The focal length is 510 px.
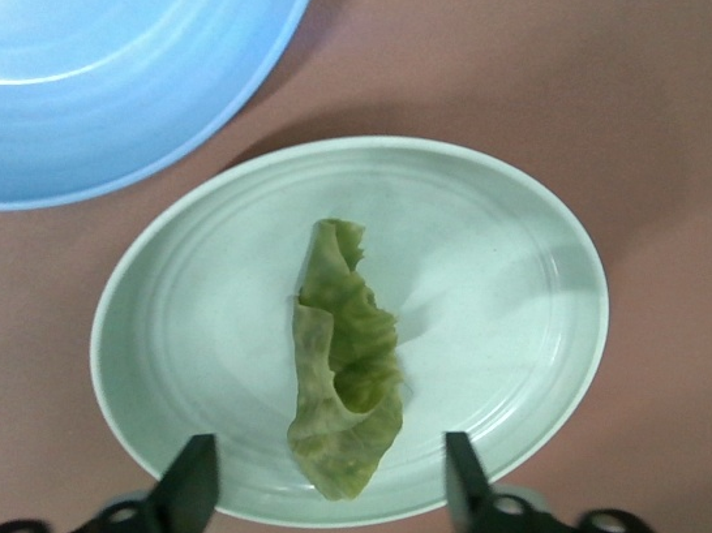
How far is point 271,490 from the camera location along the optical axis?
241mm

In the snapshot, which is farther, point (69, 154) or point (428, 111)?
point (428, 111)

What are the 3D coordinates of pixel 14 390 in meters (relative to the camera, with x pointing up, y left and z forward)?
(-0.052, 0.142, 0.211)

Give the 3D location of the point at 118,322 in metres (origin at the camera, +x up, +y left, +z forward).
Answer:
(-0.019, 0.081, 0.172)

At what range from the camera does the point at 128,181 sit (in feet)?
0.46

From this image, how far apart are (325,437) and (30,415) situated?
12.9cm

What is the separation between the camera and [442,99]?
0.549ft

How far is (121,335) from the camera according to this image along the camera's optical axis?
0.18 m

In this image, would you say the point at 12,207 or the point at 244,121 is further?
the point at 244,121

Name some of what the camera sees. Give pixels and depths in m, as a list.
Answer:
- lettuce (343, 361): 0.193 m
- mint plate (519, 263): 0.186 m

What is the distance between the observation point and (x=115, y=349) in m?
0.18

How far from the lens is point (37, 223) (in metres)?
0.17

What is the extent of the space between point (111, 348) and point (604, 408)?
0.784 feet

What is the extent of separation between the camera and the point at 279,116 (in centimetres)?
16.4

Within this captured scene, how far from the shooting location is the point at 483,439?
23.9 cm

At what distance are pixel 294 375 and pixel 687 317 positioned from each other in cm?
18.6

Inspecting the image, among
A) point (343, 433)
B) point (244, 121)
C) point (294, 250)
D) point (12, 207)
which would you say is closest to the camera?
point (12, 207)
